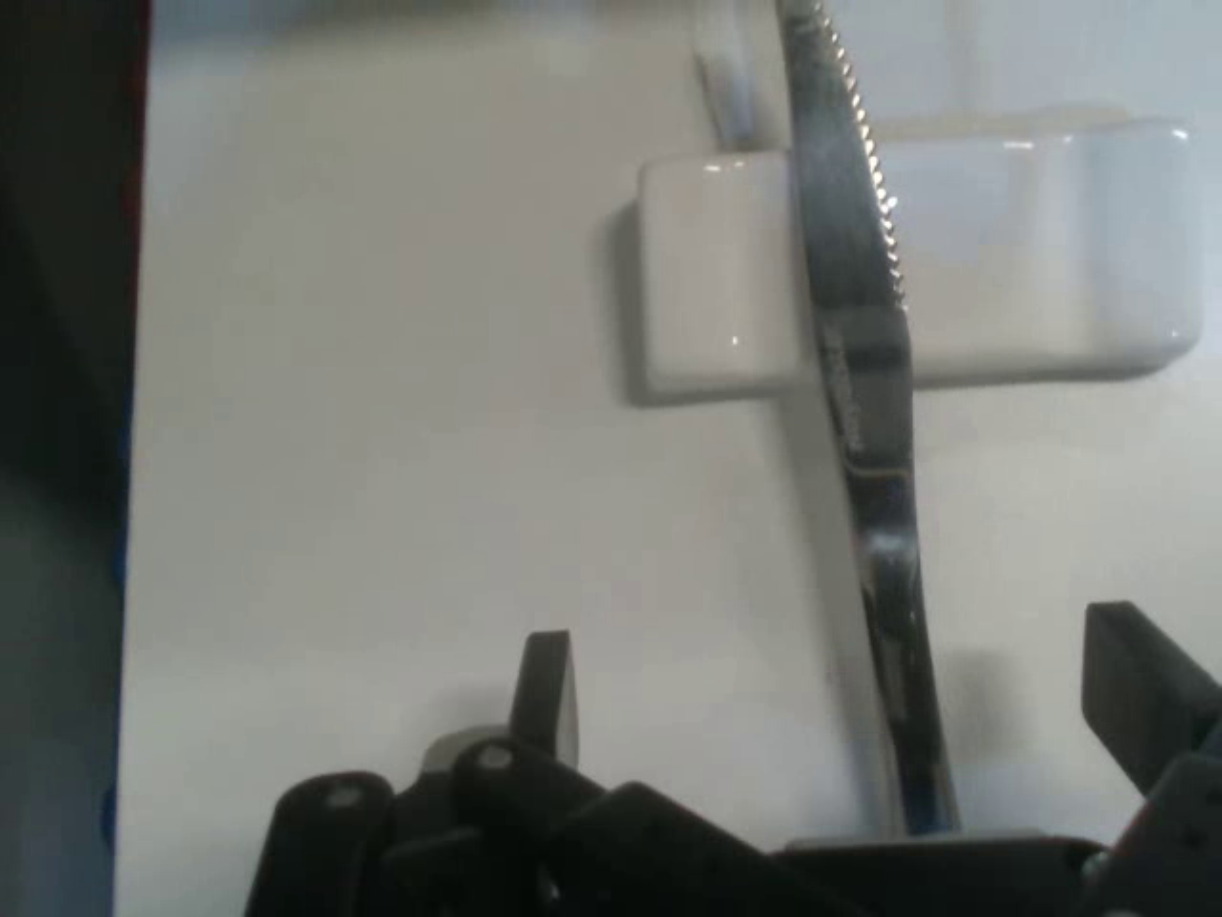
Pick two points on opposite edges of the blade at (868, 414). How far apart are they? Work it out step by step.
True size ~ 1.5 cm
Edges: (832, 419), (912, 409)
Size in the image = sqrt((912 - 832)**2 + (419 - 409)**2) = 81 px
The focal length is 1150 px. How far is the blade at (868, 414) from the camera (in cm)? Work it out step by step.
Depth = focal length * true size / size in the image = 1150 * 1.5 / 81 = 21.3 cm
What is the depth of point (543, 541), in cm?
23.7
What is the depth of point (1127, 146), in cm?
21.6
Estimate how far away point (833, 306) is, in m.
0.219
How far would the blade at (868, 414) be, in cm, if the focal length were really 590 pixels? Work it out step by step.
Depth = focal length * true size / size in the image = 590 * 1.5 / 81 = 10.9 cm
